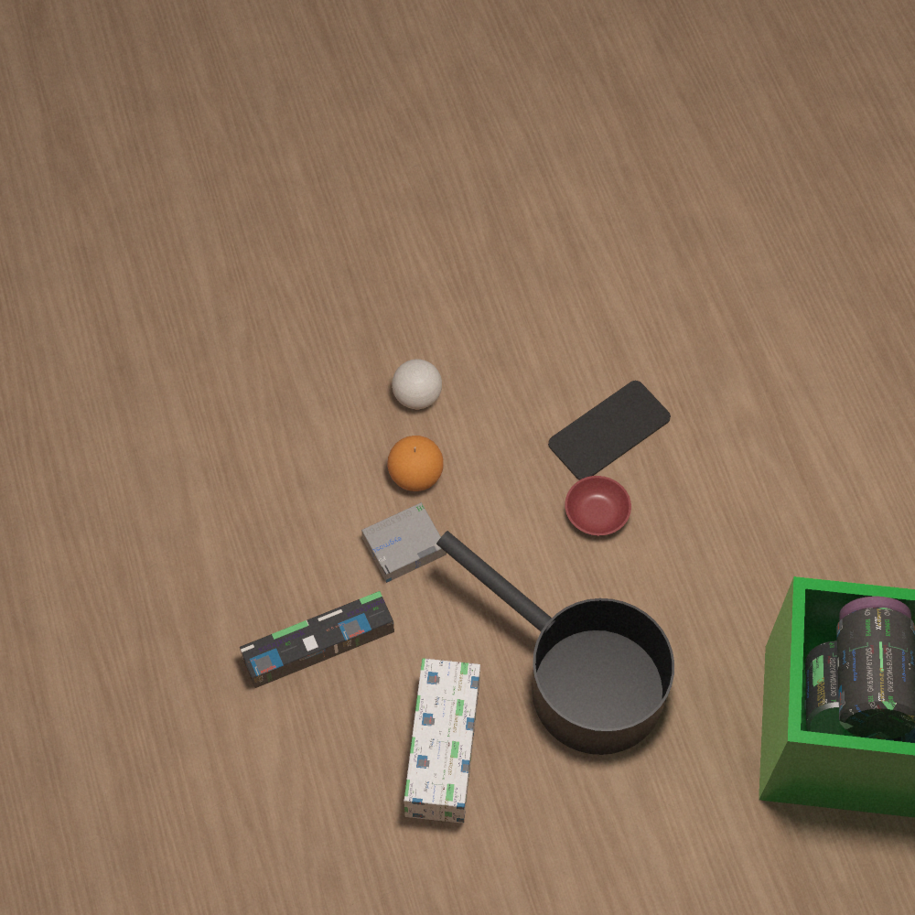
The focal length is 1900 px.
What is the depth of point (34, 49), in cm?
281.5
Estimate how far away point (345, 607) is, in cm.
236.7
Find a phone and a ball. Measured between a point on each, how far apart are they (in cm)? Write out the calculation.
Phone: at (608, 430), depth ≈ 251.7 cm
Ball: at (416, 383), depth ≈ 248.6 cm
Offset in the image plane ≈ 26.1 cm
Depth offset = 251.7 − 248.6 = 3.1 cm
Distance = √(offset in the image plane² + depth offset²) = √(26.1² + 3.1²) = 26.3 cm
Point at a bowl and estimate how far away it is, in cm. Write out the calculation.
Location: (597, 505)
Edges: (565, 505), (630, 505)
Span in the image = 630 − 565 = 65 px
Real span ≈ 8.5 cm
Distance = focal length × real span ÷ span in the image = 1900 × 8.5 ÷ 65 = 248.5 cm
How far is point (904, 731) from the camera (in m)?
2.129
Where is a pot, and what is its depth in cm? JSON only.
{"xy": [588, 664], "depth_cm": 237.0}
